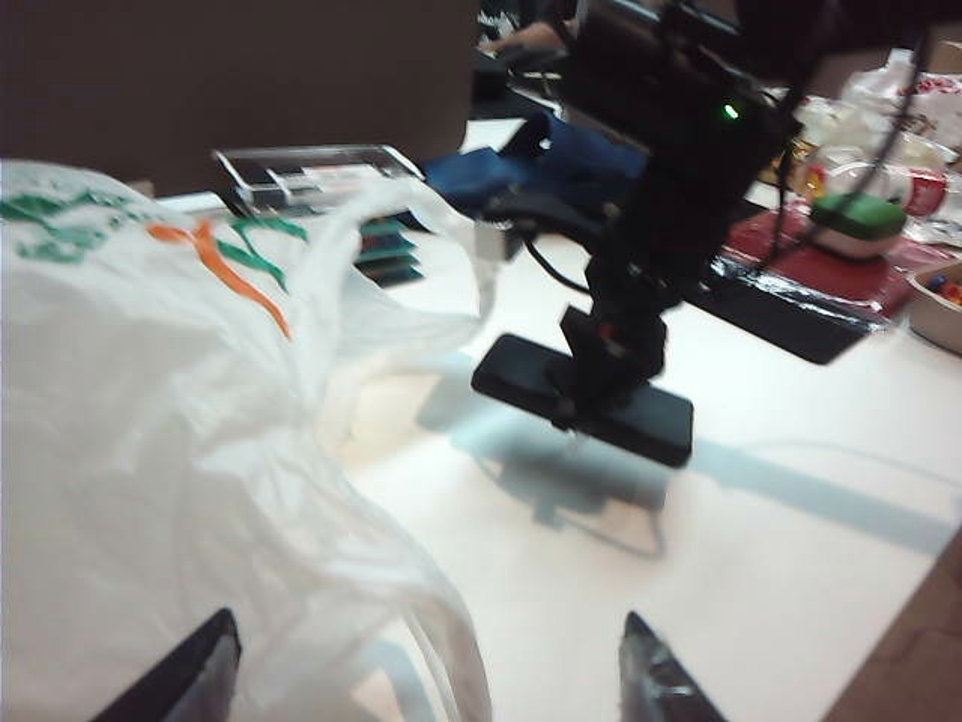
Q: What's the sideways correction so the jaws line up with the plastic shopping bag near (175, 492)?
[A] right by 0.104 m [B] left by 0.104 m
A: B
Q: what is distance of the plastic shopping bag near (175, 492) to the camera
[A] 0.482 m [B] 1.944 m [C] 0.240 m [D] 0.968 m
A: C
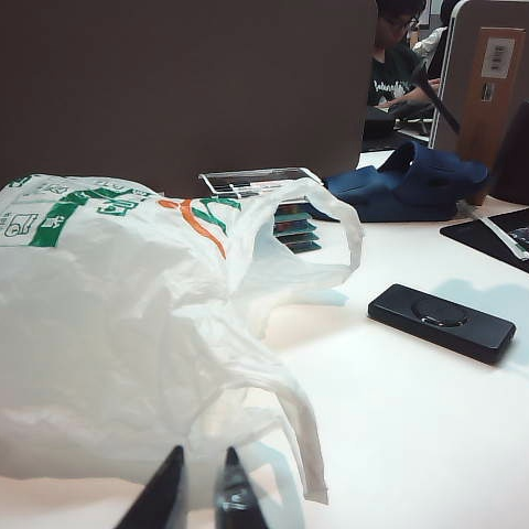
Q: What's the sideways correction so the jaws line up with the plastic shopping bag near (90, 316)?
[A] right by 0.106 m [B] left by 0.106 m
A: B
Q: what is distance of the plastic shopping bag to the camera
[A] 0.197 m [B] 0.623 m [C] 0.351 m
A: C
